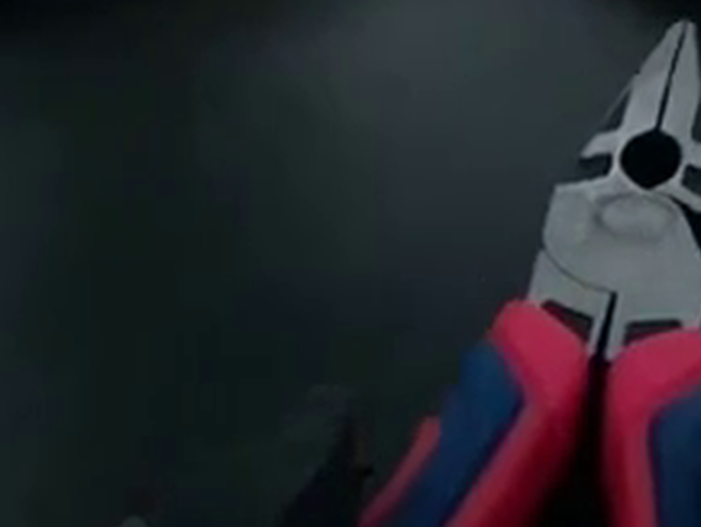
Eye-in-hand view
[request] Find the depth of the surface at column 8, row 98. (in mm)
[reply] Roughly 247 millimetres
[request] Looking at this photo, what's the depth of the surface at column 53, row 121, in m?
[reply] Roughly 0.237 metres
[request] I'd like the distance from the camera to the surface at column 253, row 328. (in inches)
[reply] Roughly 7.1 inches
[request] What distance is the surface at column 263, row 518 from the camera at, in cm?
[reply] Roughly 7.5 centimetres
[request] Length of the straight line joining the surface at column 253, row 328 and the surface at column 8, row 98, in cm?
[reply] Roughly 10.4 centimetres
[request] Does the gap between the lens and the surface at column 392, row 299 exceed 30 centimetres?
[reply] No
